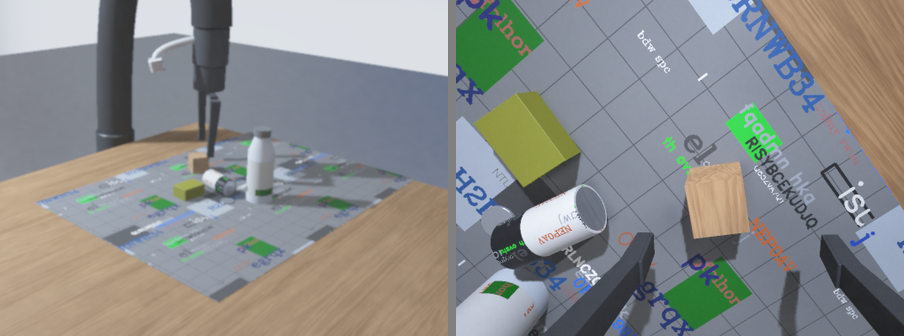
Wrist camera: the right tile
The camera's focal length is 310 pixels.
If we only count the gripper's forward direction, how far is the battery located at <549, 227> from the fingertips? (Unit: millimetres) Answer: Approx. 10 mm
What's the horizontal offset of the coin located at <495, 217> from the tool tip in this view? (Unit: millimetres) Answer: 167 mm left
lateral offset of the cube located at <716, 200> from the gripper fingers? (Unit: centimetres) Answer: 1.1 cm left
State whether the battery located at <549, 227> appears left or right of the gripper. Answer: Left
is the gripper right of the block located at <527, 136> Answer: Yes
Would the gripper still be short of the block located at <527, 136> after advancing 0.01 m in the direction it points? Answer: Yes
